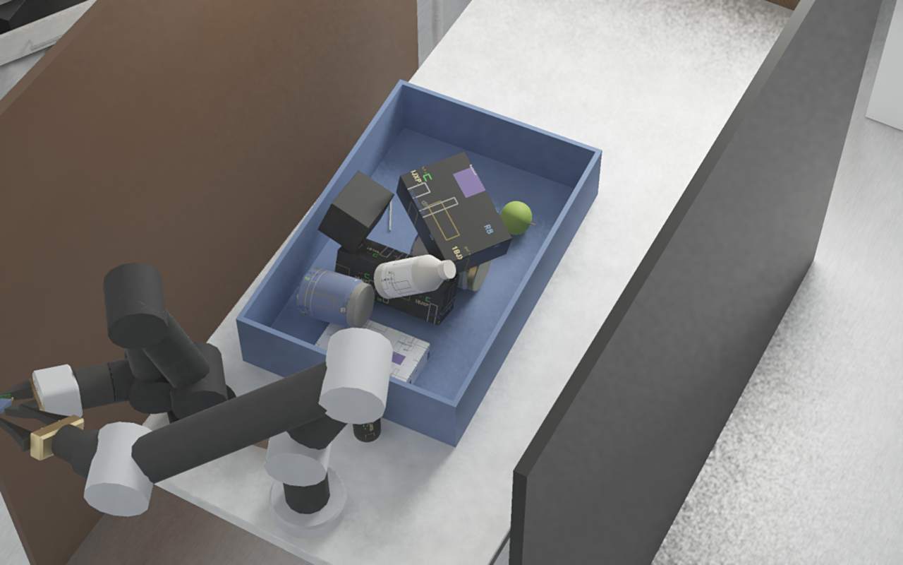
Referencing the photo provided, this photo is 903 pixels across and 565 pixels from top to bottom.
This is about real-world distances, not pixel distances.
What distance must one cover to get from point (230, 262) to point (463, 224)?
891 mm

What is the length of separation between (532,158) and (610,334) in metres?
0.90

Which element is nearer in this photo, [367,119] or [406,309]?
[406,309]

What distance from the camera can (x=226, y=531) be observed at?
3.56 m

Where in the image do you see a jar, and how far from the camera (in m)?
[335, 298], 2.870 m

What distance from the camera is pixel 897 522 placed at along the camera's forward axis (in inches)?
140.52

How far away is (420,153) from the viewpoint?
321.7cm

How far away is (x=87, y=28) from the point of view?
2.81 metres

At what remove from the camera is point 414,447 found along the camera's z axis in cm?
283.3

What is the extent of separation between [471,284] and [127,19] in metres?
0.73

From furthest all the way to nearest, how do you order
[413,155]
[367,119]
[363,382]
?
[367,119] → [413,155] → [363,382]

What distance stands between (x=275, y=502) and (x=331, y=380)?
398 millimetres

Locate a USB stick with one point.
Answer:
(5, 403)

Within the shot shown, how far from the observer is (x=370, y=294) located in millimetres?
2905

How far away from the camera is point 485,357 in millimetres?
2803

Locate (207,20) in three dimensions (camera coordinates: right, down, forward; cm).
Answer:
(-44.5, -47.8, 316.2)

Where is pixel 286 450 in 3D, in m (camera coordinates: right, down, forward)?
(-0.242, 0.246, 2.551)

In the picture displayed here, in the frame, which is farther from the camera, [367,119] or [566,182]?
[367,119]

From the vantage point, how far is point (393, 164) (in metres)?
3.20
